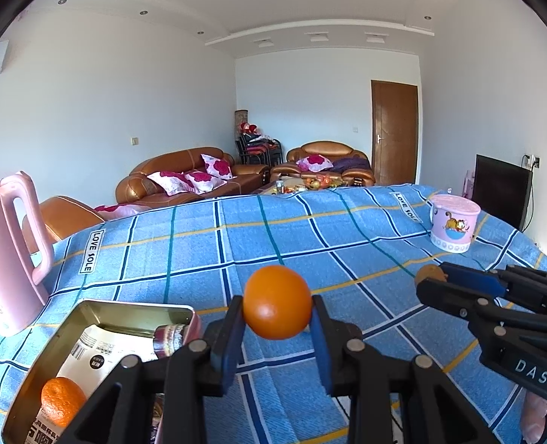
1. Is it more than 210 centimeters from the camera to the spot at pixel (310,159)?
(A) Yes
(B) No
(A) Yes
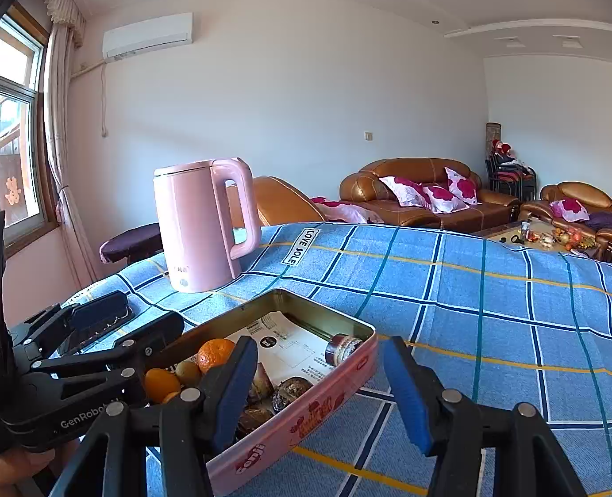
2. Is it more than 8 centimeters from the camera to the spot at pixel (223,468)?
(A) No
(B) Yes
(B) Yes
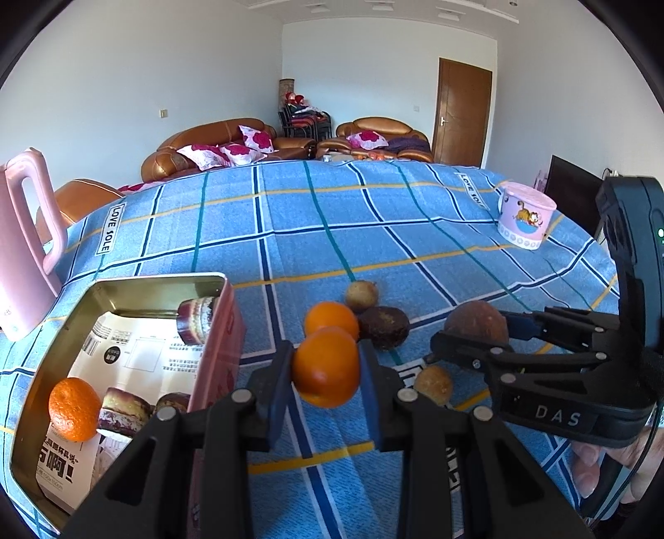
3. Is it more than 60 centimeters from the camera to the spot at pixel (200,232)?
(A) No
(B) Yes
(A) No
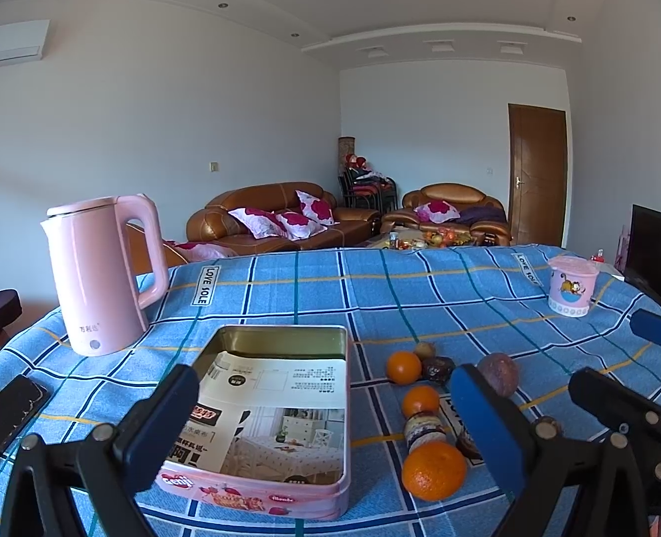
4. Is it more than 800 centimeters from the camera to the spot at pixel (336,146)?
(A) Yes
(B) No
(B) No
